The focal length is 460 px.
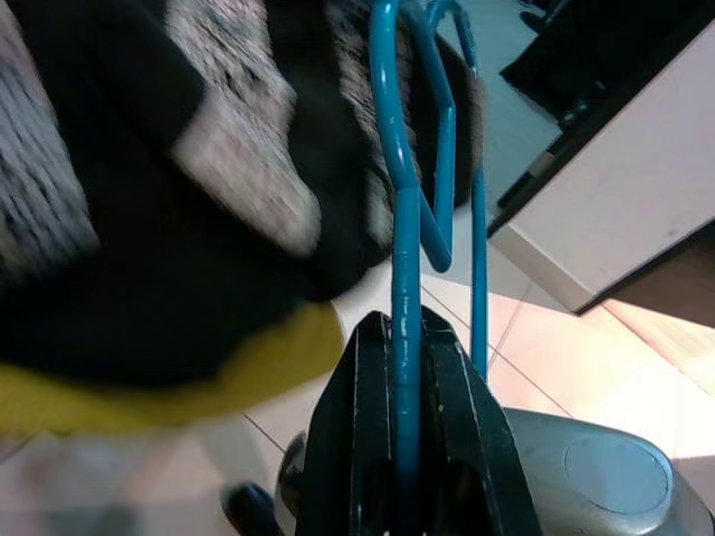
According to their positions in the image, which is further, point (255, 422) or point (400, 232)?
point (255, 422)

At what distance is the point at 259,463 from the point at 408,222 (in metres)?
0.832

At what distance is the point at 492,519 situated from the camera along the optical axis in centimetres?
6.2

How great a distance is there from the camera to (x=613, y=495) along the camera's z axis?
0.209m

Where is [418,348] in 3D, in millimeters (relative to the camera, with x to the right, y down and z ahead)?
(11, 15, 83)

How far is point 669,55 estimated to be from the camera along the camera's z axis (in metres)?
0.948

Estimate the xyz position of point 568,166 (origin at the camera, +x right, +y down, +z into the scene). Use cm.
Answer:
(54.0, -25.6, 116.9)

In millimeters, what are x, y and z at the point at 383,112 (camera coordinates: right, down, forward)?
(5, -32, 95)

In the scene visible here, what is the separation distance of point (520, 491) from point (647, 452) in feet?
0.677

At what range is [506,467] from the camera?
6.6cm

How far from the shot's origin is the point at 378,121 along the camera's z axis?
96 mm

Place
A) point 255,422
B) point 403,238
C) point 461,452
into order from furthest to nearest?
1. point 255,422
2. point 403,238
3. point 461,452

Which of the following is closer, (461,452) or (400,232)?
(461,452)

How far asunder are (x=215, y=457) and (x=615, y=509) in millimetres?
733

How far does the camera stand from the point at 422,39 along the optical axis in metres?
0.130

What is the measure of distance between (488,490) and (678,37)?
46.98 inches

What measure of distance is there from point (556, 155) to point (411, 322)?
1242 mm

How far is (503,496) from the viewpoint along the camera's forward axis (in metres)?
0.062

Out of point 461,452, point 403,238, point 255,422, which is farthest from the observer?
point 255,422

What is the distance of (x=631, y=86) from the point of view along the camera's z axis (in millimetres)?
1008

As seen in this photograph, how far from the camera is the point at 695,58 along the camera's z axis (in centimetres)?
92.9

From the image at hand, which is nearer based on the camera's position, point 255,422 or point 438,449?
point 438,449
